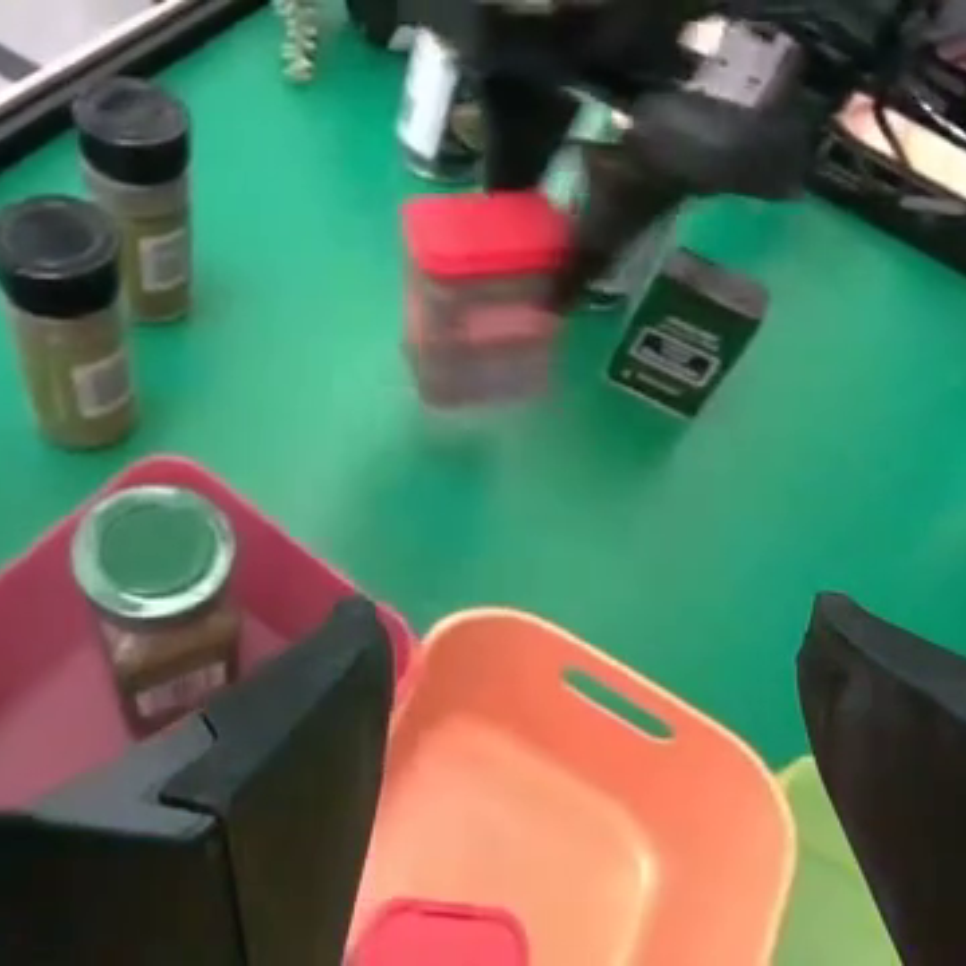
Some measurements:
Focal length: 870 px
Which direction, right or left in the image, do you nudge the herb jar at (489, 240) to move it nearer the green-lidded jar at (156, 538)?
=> Left.
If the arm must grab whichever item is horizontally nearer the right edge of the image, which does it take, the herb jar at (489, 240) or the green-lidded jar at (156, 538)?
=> The herb jar.
